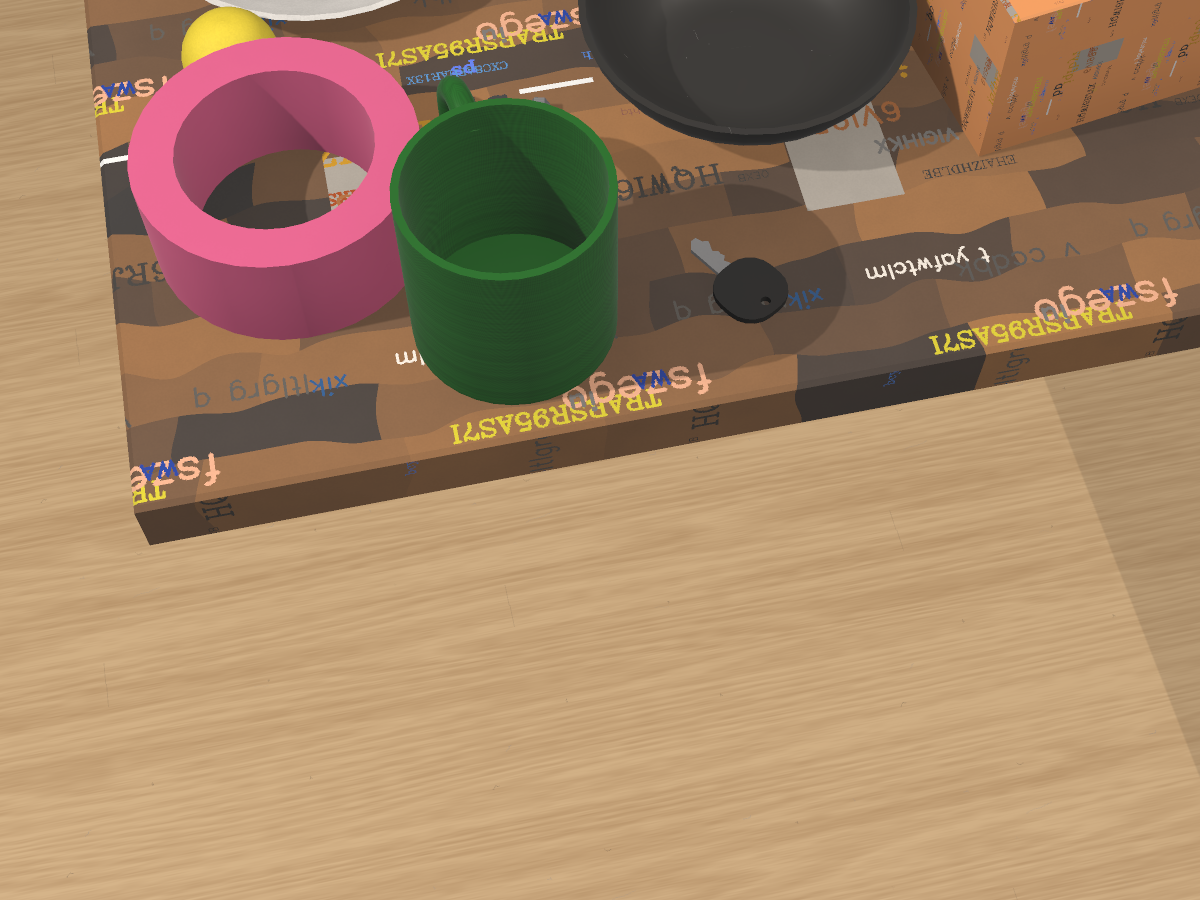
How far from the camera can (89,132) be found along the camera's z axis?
75.54 inches

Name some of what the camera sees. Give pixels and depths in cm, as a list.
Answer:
- mug [507,219]: 71.9 cm

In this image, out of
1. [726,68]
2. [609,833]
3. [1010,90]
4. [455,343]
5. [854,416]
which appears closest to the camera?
[455,343]

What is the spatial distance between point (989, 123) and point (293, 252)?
279 millimetres

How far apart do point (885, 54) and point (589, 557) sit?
3.170ft

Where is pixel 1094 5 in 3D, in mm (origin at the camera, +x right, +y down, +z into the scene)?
(185, -167, 690)

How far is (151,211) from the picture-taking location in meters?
0.679

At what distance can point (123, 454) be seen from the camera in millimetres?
1728

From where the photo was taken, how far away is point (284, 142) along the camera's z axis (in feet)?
2.459

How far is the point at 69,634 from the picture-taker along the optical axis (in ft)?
5.370

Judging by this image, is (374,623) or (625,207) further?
(374,623)

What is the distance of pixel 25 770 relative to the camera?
157.4 cm

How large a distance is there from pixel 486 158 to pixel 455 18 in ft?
0.429

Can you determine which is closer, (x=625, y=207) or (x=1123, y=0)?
(x=1123, y=0)

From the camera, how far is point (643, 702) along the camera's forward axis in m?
1.601

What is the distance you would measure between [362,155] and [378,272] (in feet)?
0.221

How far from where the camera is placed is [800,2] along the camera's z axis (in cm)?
78.5

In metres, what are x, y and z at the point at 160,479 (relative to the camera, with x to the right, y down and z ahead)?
(-0.162, 0.011, 0.678)
